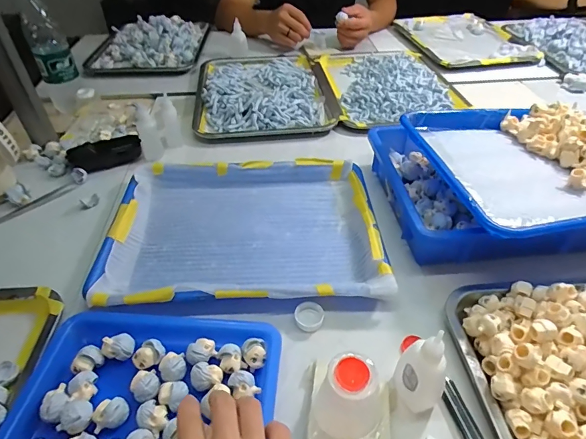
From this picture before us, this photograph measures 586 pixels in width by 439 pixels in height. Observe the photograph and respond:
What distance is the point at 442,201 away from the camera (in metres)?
0.500

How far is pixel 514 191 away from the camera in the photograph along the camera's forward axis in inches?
18.04

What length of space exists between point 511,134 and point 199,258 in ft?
1.541

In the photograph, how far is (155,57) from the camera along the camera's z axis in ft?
3.067

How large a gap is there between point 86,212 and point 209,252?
0.210 m

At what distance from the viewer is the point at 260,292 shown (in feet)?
1.337

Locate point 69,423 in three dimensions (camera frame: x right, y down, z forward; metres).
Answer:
(-0.181, 0.165, 0.313)

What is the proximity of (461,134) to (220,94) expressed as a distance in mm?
459

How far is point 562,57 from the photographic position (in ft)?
2.905

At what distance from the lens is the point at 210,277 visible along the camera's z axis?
1.493 feet

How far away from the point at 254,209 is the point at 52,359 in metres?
0.290

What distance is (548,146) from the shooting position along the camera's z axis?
1.685 ft

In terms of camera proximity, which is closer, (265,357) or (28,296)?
(265,357)

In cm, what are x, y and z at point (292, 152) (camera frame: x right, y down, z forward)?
(-0.1, -11.6, 67.3)

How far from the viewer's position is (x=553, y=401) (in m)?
0.320

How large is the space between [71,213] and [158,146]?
7.12 inches

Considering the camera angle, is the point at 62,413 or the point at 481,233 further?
the point at 481,233

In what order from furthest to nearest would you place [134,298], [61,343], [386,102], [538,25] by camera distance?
1. [538,25]
2. [386,102]
3. [134,298]
4. [61,343]

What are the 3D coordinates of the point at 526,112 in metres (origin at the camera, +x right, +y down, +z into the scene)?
(0.343, -0.157, 0.571)

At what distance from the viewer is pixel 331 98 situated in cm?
77.6

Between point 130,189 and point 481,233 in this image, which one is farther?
point 130,189

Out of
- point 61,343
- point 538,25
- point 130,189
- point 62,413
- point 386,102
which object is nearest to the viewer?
point 62,413

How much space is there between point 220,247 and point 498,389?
0.330 metres
